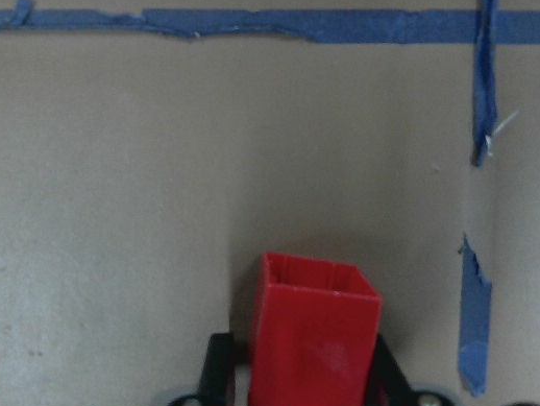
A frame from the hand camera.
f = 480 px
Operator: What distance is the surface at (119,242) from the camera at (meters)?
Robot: Approx. 0.155 m
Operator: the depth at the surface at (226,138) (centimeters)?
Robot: Approx. 15.1 cm
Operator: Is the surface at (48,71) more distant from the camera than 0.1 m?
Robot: Yes
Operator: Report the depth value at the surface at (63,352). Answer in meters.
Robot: Approx. 0.160 m
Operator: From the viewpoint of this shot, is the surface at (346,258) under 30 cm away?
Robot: Yes
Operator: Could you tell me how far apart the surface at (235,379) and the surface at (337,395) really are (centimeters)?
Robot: Approx. 3.7 cm
